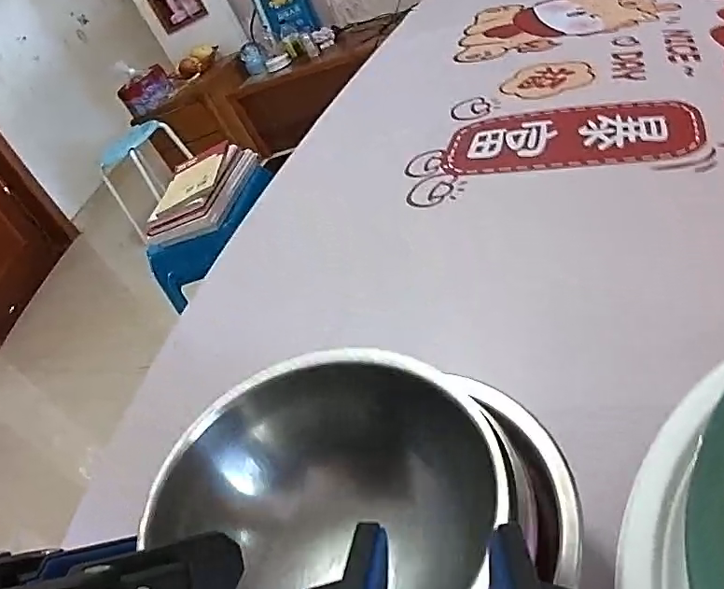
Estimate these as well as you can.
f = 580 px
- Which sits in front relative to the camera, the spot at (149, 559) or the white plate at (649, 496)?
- the spot at (149, 559)
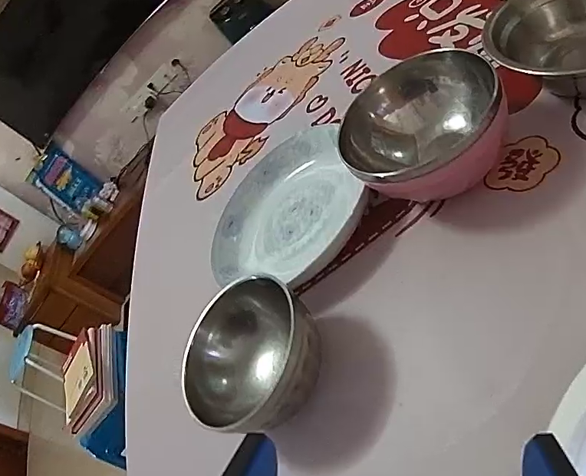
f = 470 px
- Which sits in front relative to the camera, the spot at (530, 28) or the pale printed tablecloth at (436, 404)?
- the pale printed tablecloth at (436, 404)
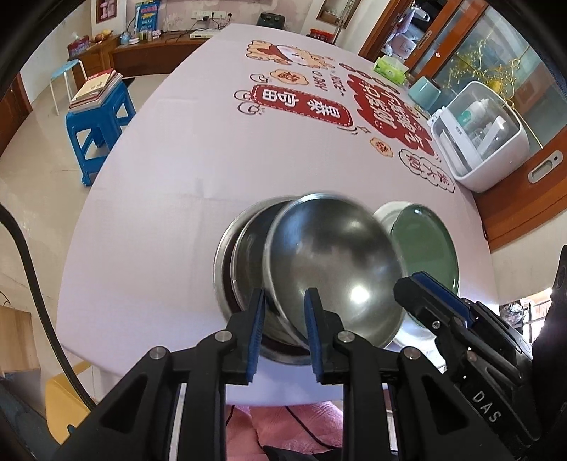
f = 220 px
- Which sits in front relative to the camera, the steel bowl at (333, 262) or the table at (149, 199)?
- the steel bowl
